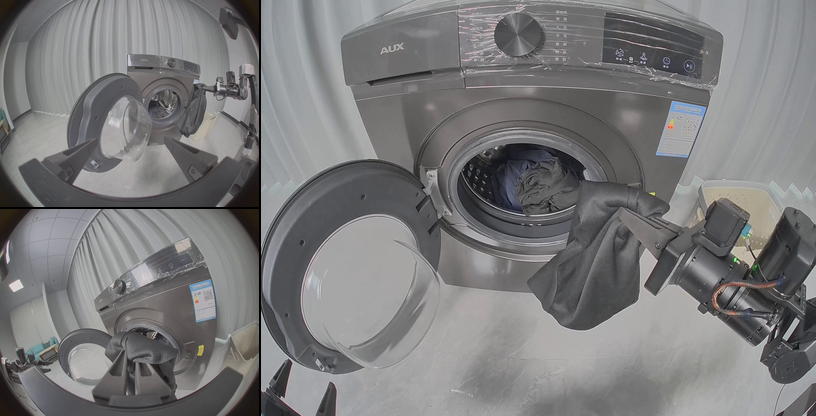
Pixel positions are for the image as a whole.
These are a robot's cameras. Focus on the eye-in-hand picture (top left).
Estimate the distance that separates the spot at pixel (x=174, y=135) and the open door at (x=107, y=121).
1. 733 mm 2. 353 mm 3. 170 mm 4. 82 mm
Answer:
1.
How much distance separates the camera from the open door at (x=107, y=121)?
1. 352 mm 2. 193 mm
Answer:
2.
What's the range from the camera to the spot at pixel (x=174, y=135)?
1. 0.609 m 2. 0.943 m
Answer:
1.
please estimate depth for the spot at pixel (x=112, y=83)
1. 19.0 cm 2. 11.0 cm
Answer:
1.
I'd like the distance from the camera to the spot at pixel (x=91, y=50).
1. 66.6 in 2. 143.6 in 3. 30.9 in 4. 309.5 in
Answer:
3.
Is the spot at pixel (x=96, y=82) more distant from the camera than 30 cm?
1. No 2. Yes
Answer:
1.
